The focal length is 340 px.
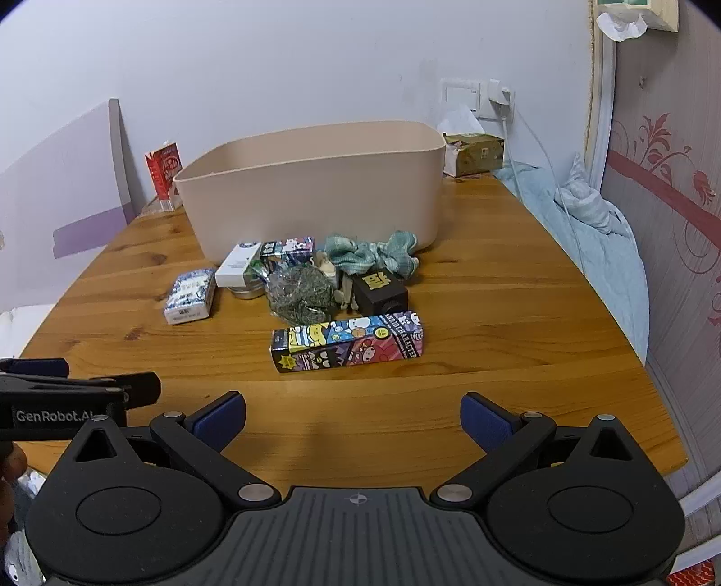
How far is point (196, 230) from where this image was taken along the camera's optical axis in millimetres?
332

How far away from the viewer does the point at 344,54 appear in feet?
1.789

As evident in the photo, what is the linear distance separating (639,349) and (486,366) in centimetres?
45.6

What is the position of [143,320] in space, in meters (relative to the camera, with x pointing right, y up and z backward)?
(-0.234, -0.004, -0.315)

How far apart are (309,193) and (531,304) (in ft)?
0.756

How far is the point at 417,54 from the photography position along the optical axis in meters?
0.539

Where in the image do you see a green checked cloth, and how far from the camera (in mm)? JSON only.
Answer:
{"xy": [374, 257], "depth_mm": 282}

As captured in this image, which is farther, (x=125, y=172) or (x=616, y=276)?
(x=125, y=172)

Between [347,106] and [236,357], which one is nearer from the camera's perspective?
[236,357]

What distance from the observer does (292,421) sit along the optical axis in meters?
0.218

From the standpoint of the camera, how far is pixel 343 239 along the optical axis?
0.287m

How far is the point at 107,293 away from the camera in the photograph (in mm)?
369

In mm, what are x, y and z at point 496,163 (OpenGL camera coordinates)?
(268, 296, -565)

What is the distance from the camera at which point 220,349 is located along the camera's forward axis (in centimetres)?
27.4

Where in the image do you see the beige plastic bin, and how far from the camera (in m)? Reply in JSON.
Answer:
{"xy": [316, 180], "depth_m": 0.285}

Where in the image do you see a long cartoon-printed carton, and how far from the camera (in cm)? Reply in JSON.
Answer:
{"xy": [347, 342], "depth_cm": 24.0}

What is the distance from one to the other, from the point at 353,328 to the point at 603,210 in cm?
59.5

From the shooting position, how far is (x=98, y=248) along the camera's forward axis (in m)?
0.716

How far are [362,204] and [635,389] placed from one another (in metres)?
0.295

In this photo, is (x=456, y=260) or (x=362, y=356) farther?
(x=456, y=260)
